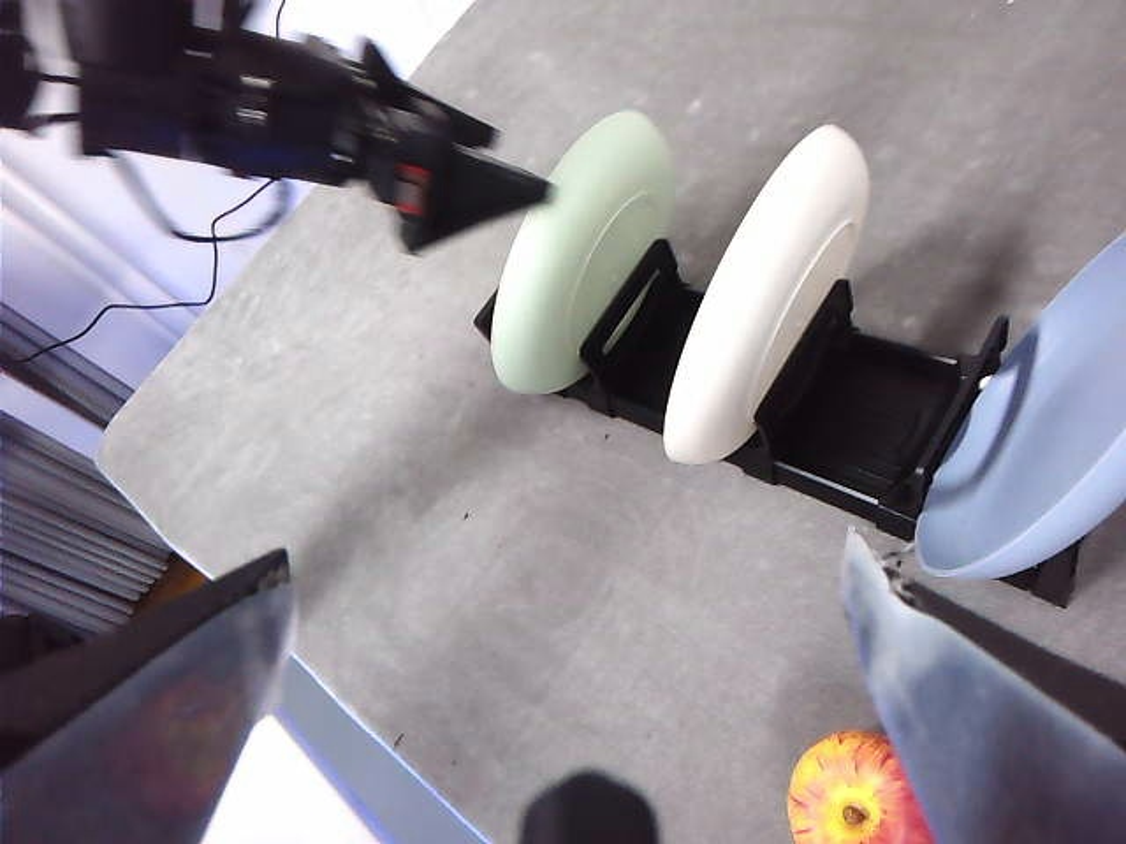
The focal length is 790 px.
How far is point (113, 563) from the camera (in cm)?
169.6
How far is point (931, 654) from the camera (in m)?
0.092
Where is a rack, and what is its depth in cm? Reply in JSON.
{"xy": [843, 424], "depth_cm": 50.1}
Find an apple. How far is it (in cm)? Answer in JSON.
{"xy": [850, 792], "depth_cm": 5.4}
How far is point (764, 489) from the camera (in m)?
0.505
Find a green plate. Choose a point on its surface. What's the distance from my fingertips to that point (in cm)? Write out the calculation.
Where the fingertips would meet: pixel (576, 572), depth ~ 13.4 cm
Green plate: pixel (583, 255), depth ~ 46.6 cm
Forward = object depth - fingertip depth = 46.6 - 13.4 = 33.2 cm
Right of the fingertips ~ 0.4 cm
Down from the fingertips ~ -12.2 cm
Straight-line distance = sqrt(forward**2 + right**2 + down**2) = sqrt(33.2**2 + 0.4**2 + (-12.2)**2) = 35.4 cm
